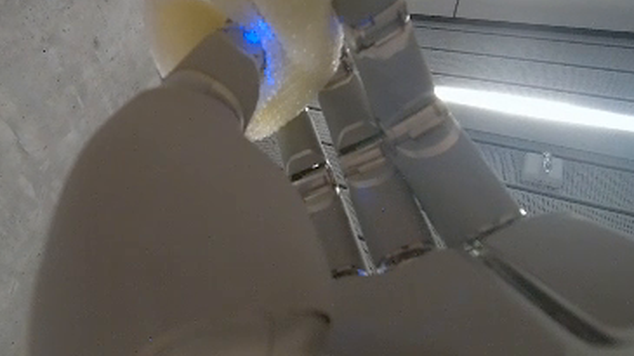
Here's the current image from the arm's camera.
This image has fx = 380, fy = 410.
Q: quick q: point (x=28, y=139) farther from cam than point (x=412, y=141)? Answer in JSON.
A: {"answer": true}
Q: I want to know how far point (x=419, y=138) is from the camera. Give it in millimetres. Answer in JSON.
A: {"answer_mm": 106}
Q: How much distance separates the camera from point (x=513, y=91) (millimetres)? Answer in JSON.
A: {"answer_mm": 1958}
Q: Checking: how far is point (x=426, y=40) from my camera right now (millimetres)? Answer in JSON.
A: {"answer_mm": 2210}
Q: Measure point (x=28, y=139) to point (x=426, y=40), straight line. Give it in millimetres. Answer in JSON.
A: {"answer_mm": 1961}
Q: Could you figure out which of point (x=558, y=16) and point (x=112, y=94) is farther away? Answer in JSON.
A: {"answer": "point (x=558, y=16)"}
